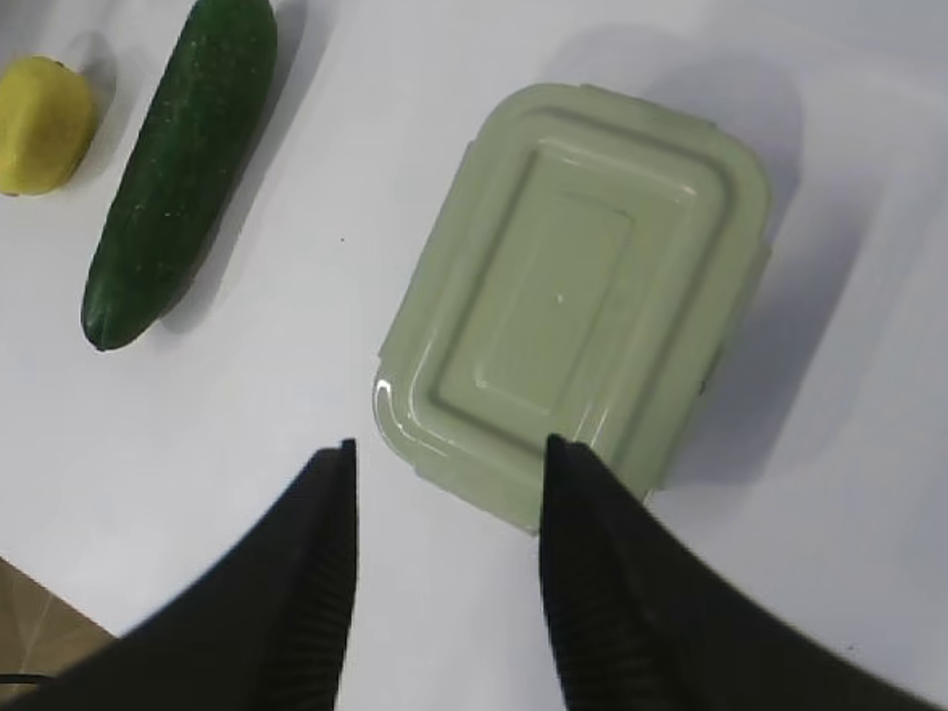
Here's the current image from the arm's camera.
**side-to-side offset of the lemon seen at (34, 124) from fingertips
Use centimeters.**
18.3 cm to the left.

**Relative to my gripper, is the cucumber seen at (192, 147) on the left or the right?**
Left, judging by the image.

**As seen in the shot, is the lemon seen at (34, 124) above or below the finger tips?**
The lemon seen at (34, 124) appears above the finger tips in the shot.

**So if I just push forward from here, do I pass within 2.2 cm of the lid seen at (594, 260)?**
no

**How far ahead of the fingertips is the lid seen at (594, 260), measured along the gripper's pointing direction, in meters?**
I'd say 0.137 m.

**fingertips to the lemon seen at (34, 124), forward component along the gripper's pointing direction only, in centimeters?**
Still 27.9 cm.

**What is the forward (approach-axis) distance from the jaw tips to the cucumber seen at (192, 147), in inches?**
Still 9.7 in.

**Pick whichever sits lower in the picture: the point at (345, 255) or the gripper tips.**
The gripper tips are lower in the picture.

